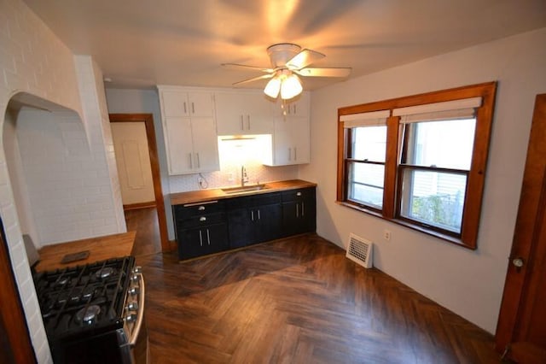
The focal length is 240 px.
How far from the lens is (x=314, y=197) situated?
4.24 m

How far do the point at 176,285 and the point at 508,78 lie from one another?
3771mm

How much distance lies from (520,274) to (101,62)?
385 centimetres

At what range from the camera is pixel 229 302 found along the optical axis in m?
2.66

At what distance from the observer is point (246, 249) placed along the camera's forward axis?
152 inches

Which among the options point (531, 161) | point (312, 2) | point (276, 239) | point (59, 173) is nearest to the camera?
point (312, 2)

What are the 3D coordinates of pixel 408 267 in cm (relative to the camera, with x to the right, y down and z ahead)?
(153, 96, 278)

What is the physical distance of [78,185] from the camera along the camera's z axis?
217 centimetres

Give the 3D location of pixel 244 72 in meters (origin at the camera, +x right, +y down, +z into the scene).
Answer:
(-0.31, -1.20, 2.69)

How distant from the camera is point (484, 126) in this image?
6.50ft

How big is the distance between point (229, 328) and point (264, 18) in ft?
8.27

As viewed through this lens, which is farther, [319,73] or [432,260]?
[432,260]

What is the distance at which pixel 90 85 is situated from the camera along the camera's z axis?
85.1 inches

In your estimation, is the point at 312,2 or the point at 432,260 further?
the point at 432,260

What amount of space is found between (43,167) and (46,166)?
2cm

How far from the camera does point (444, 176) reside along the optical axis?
2.40 meters

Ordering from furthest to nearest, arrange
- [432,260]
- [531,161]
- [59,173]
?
[432,260]
[59,173]
[531,161]

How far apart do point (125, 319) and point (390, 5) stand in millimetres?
2207

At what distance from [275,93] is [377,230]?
2174 mm

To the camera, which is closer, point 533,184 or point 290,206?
point 533,184

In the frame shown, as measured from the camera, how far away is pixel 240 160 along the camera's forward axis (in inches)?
164

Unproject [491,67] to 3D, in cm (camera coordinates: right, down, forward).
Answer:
(173, -90, 193)

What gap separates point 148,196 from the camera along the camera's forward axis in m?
6.67
